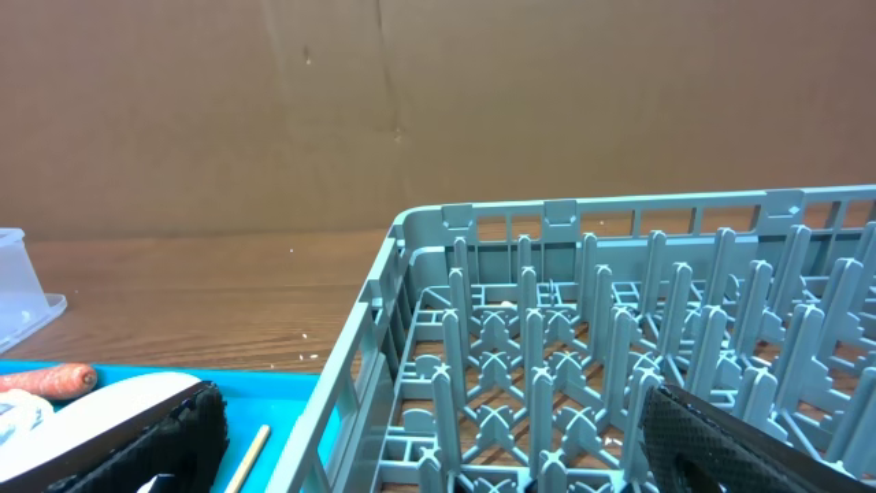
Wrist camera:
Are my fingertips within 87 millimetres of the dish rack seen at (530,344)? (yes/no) No
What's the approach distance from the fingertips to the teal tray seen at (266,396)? 201 millimetres
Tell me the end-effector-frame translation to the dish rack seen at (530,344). Right by 60 millimetres, down by 103 millimetres, forward by 159 millimetres
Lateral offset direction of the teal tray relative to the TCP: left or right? Left
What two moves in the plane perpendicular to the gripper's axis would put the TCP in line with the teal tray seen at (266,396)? Left by 136 millimetres, down by 188 millimetres
